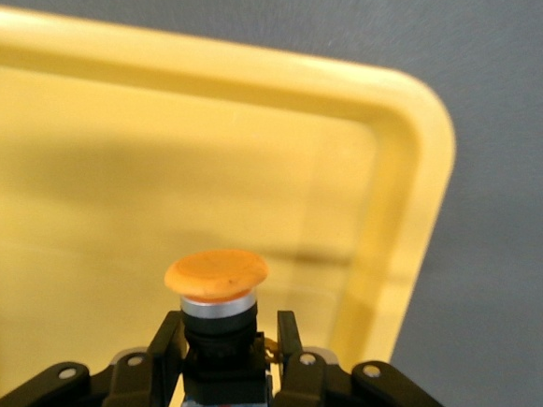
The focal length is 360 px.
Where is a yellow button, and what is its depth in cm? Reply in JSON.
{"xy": [217, 270], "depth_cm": 13.7}
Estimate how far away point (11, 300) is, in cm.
21.9
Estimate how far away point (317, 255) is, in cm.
20.3
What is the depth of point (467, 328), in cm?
21.6
